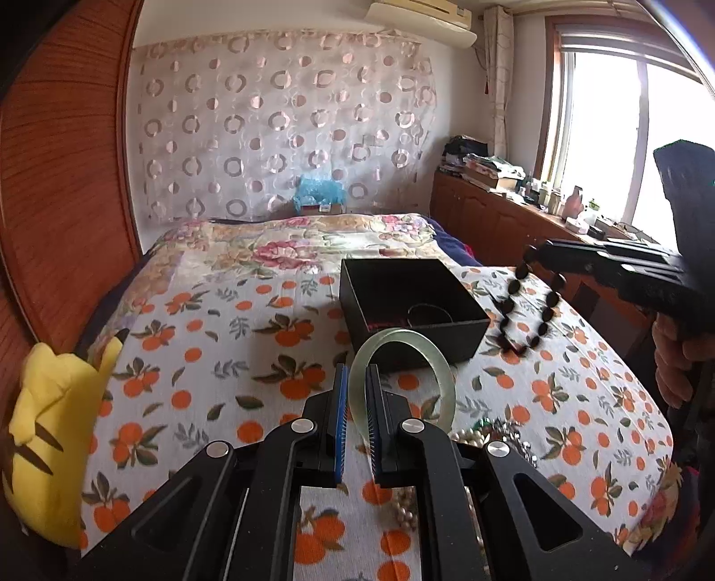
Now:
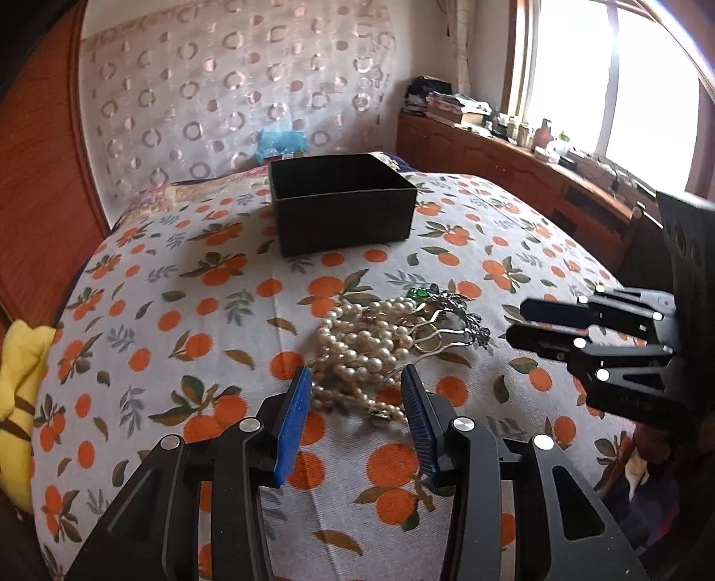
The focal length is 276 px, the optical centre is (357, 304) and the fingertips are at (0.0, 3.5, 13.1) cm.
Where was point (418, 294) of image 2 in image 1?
[484, 426]
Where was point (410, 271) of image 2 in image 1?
[475, 397]
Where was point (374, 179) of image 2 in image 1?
[443, 291]
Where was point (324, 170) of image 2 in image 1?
[396, 276]
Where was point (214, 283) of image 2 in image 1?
[294, 395]
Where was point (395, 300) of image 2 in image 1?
[466, 432]
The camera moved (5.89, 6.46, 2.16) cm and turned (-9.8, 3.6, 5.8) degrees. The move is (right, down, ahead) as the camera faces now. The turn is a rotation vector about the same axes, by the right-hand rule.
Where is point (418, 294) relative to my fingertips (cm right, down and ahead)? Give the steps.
Match in image 1: (484, 426)
Lens distortion: too large to triangulate
Estimated depth ≈ 20.5 cm
Right of the camera ≈ 4.7 cm
Down from the camera ≈ -0.7 cm
From the fingertips = (right, down, depth) - fingertips = (4.7, -0.7, 20.5) - (0.0, 3.5, 13.1) = (4.7, -4.2, 7.4) cm
Would the fingertips close on that exact spot? no
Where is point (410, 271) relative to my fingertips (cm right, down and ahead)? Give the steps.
Match in image 1: (475, 397)
Lens distortion: too large to triangulate
Estimated depth ≈ 23.4 cm
Right of the camera = (x - centre x) × depth / focal length = (410 - 357) × 23.4 / 276 = 4.5 cm
Down from the camera = (y - centre y) × depth / focal length = (271 - 304) × 23.4 / 276 = -2.8 cm
From the fingertips = (right, down, depth) - fingertips = (4.5, -2.8, 23.4) - (0.0, 3.5, 13.1) = (4.5, -6.3, 10.3) cm
Would the fingertips close on that exact spot? no
